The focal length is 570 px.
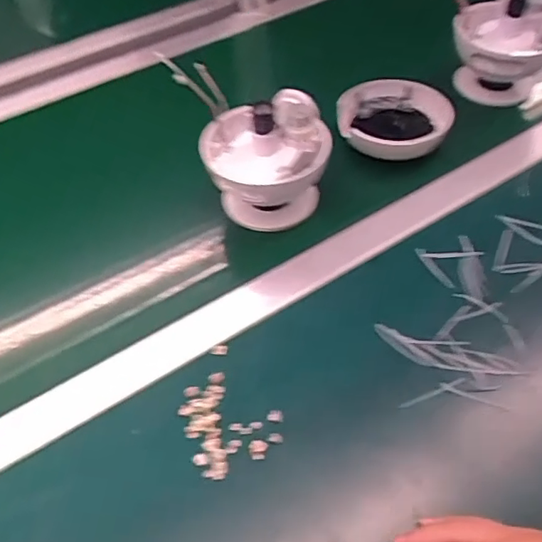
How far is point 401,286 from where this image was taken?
0.515 metres

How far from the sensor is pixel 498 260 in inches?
20.95

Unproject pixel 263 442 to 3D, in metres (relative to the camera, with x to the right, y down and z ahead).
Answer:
(-0.006, 0.128, 0.423)

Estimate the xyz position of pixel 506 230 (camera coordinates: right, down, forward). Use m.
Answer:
(0.230, -0.039, 0.556)

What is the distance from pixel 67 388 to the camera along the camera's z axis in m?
0.466

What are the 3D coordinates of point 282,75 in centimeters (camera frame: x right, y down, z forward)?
(2.2, -36.4, 105.9)

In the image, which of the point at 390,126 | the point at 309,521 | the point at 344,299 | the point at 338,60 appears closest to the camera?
the point at 309,521

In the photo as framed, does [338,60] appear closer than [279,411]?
No

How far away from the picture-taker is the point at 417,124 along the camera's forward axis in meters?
0.674

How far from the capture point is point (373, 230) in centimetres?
56.0

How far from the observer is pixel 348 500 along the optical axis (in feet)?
1.349

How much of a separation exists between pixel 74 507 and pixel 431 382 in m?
0.285

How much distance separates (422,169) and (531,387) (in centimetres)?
32.7

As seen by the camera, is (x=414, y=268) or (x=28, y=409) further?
(x=414, y=268)

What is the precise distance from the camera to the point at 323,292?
1.684 feet

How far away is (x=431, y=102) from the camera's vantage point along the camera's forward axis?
2.208 ft

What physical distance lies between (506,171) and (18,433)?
1.779ft

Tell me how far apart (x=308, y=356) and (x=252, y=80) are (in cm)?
69.0

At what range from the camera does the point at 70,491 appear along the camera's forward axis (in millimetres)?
410

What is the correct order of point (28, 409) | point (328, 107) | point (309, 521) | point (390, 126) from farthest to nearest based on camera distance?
point (328, 107) > point (390, 126) > point (28, 409) > point (309, 521)

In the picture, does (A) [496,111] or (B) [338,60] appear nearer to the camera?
(A) [496,111]

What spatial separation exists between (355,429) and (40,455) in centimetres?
23.6

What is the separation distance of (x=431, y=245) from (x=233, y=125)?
0.754 ft
